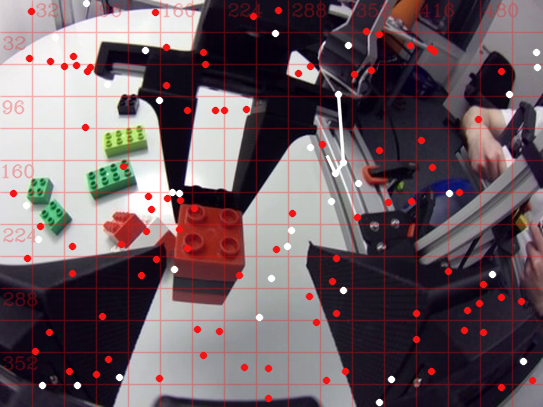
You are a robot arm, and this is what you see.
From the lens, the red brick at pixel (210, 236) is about 4.4 inches away.
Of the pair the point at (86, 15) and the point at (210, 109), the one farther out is the point at (86, 15).
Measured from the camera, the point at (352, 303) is 3.1 inches away.
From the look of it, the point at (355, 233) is 12.6 inches from the camera.
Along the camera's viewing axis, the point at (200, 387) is 8.2 inches out.
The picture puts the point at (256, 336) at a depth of 10.0 inches.
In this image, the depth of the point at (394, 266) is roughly 2.7 inches.
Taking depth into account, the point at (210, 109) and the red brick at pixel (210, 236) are 13.7 inches apart.
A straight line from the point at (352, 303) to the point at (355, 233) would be 10.0 inches long.
